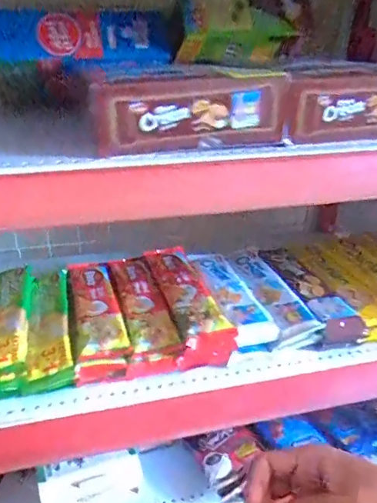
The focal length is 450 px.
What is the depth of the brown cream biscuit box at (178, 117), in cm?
36.6
